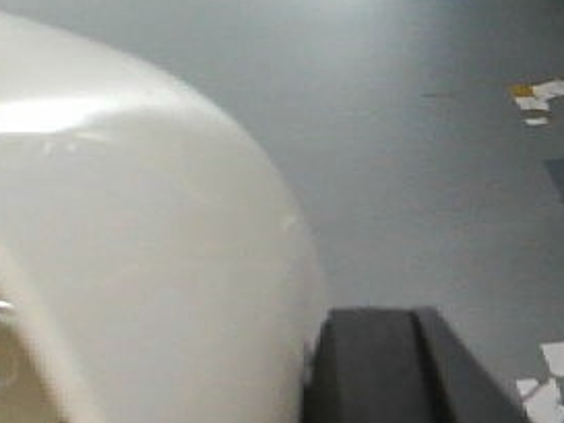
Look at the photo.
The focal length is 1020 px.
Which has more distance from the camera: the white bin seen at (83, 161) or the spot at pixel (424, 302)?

the spot at pixel (424, 302)

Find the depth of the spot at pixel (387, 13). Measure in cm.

179.5 cm

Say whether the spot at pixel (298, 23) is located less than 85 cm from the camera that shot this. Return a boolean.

false

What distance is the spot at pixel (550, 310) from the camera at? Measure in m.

1.355 m

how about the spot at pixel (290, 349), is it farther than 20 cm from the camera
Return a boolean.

false

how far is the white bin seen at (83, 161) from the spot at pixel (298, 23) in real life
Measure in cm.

172.0 cm

